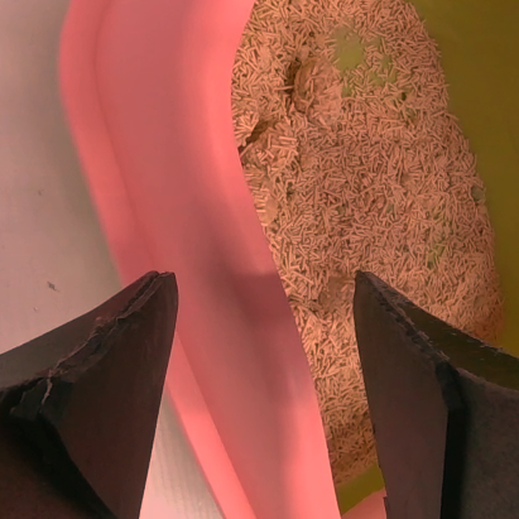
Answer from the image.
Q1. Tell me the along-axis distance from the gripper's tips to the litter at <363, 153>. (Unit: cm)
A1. 15.5

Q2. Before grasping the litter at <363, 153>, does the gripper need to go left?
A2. no

